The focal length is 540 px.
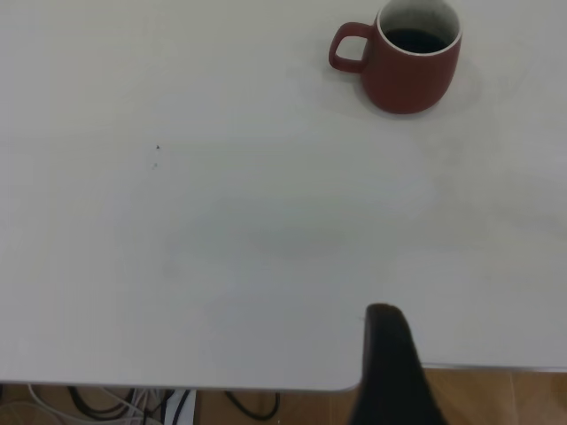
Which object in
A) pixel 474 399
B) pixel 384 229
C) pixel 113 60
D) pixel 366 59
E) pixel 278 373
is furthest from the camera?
pixel 474 399

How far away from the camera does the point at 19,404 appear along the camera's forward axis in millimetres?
1258

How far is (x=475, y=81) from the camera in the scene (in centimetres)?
58.7

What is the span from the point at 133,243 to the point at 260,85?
219 mm

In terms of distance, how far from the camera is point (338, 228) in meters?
0.51

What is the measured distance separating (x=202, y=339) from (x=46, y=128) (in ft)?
0.93

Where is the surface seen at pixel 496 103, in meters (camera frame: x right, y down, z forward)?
(0.217, -0.122, 0.574)

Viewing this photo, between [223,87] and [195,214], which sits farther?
[223,87]

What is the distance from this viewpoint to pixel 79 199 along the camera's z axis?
533 mm

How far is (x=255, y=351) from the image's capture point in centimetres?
46.5

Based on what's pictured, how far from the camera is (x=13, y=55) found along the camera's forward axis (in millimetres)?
615

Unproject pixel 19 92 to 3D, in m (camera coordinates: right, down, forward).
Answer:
(-0.292, -0.137, 0.591)

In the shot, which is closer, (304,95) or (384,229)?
(384,229)

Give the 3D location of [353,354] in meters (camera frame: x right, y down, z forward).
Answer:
(0.055, 0.116, 0.463)

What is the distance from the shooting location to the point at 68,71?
60.3 cm

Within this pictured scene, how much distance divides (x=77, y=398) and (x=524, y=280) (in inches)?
42.93

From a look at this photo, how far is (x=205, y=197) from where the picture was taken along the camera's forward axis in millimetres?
531

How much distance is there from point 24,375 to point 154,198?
0.626ft

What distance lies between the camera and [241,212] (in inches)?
20.58

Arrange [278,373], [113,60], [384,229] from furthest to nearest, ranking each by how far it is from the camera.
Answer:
[113,60]
[384,229]
[278,373]

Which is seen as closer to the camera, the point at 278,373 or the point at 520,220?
the point at 278,373

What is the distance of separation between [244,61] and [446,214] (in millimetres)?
276

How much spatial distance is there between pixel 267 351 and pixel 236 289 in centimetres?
6.3
